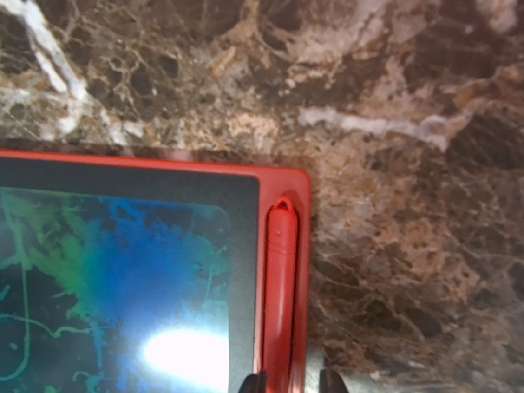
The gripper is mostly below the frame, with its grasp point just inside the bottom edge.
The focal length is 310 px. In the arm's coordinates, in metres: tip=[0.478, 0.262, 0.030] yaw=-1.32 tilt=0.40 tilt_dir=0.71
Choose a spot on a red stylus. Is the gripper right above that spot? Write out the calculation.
Red stylus: pixel (278, 293)
Where the gripper would land: (292, 380)
Error right in the image: about -0.003 m
Error up in the image: about 0.027 m
Image right, in the arm's axes = (cos(yaw), sin(yaw)) = (cos(-1.32), sin(-1.32)) = (0.248, -0.969)
Image up, in the arm's axes = (-sin(yaw), cos(yaw)) = (0.969, 0.248)
Move = error right * image right + error up * image up = -0.003 * (0.248, -0.969) + 0.027 * (0.969, 0.248) = (0.025, 0.010) m
Target = tip + move = (0.478, 0.262) + (0.025, 0.010) = (0.503, 0.272) m
Distance to move = sqrt(0.025^2 + 0.010^2) = 0.027 m
Lined up (within 0.02 m)? 0.027 >= 0.02, so no
